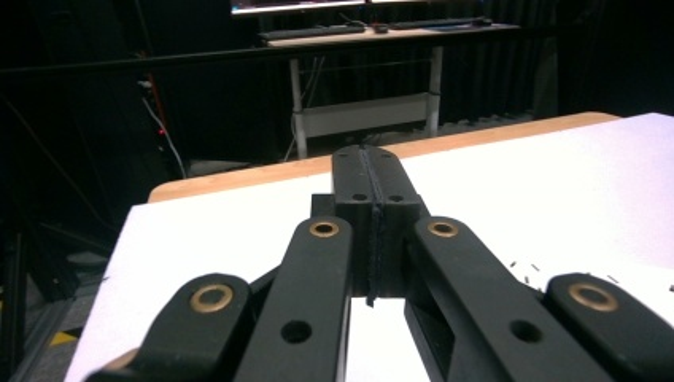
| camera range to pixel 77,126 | 117.4 cm |
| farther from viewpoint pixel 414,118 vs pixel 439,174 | pixel 414,118 |
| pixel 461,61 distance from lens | 225.0 cm |
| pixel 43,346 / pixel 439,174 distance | 131.1 cm |
